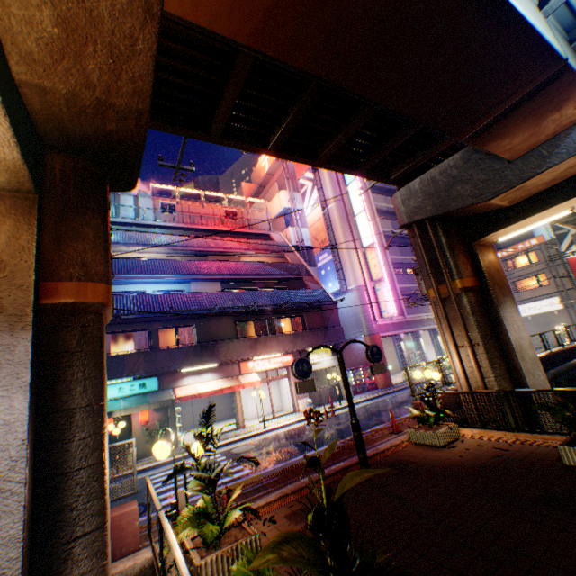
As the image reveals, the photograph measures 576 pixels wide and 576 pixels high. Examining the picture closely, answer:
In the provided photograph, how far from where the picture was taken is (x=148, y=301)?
17.0m

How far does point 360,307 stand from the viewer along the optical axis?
85.7 feet

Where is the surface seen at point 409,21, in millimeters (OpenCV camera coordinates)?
(1839, -4025, 4344)

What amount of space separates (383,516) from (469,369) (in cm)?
682

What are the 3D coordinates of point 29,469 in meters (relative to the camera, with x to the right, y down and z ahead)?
(-3.14, 2.20, 3.49)

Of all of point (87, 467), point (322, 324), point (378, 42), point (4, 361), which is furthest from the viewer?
point (322, 324)

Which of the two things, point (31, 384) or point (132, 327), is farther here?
point (132, 327)

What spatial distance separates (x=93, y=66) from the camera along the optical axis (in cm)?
338

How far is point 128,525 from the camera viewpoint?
5.95 meters

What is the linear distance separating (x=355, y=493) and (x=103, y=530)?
504cm

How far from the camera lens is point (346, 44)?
14.8 feet

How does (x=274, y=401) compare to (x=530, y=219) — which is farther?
(x=274, y=401)

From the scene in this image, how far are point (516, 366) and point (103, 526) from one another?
11.8 metres

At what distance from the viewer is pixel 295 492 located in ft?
23.6

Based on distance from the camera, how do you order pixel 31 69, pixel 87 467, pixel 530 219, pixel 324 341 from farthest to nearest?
pixel 324 341 > pixel 530 219 > pixel 87 467 > pixel 31 69

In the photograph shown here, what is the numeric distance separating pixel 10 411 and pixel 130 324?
14472 millimetres

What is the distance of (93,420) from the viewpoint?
165 inches

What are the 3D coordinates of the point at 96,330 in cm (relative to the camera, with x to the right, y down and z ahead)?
(-303, 68, 457)

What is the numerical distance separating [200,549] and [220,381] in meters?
13.3

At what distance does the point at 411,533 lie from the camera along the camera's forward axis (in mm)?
4848

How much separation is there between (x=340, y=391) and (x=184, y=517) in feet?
61.0

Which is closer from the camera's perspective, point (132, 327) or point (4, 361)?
point (4, 361)

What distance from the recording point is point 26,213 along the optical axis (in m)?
4.21
